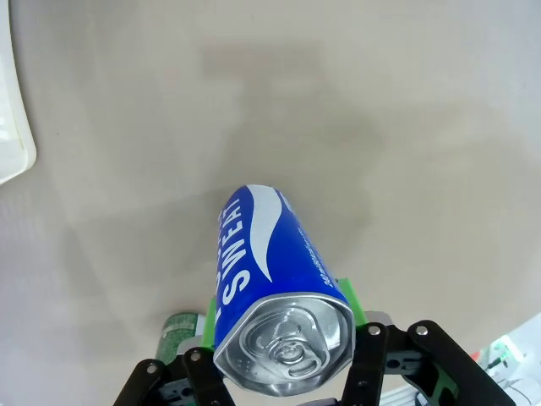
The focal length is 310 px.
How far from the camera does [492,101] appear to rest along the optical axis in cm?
21.4

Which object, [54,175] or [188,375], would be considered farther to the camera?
[54,175]

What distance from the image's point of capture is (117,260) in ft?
0.68

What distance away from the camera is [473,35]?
0.629ft

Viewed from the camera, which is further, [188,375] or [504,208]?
[504,208]

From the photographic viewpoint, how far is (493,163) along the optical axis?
9.25 inches

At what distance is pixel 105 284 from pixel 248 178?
0.458 ft

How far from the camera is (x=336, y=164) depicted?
21.1 centimetres

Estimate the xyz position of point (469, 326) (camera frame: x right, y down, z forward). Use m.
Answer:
(0.257, 0.146, 0.308)

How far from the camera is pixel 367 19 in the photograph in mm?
180

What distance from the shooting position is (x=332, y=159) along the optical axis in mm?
210

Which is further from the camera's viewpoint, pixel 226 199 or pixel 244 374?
pixel 226 199

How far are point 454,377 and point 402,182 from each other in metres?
0.17

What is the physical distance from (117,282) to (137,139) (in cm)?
11.0

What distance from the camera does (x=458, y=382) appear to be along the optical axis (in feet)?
0.26

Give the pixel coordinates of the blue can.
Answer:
(263,254)

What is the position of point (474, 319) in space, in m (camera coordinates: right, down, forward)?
(0.262, 0.137, 0.306)

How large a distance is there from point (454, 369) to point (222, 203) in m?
0.17
